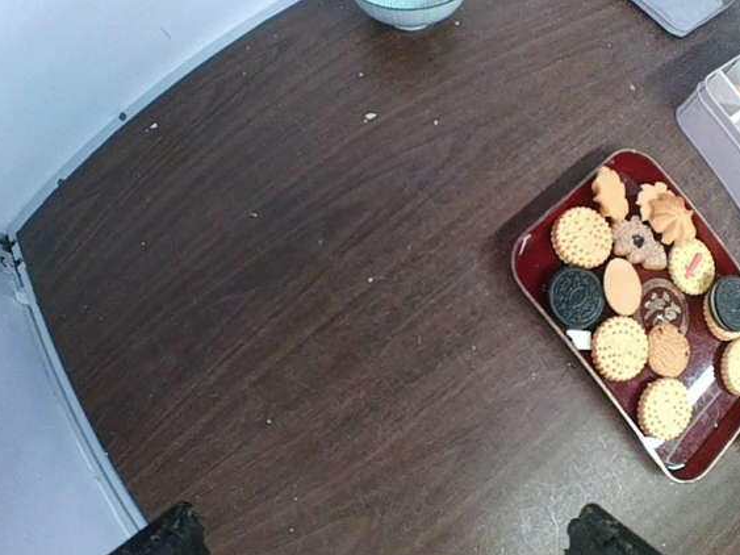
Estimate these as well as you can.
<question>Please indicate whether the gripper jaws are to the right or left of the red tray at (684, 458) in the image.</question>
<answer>Left</answer>
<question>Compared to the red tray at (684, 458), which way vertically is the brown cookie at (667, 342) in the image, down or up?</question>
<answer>Up</answer>
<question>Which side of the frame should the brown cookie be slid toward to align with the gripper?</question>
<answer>Left</answer>
